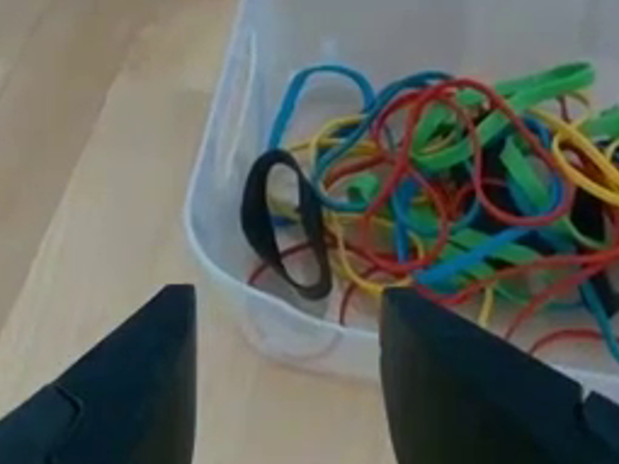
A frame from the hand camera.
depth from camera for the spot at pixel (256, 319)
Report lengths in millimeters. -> 255 millimeters
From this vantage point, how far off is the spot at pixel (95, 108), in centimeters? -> 32 centimeters
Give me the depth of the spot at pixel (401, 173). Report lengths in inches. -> 11 inches
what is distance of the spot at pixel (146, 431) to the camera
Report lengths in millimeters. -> 69 millimeters
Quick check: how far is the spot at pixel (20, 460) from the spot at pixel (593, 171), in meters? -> 0.24 meters
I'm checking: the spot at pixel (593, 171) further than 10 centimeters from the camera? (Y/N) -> Y
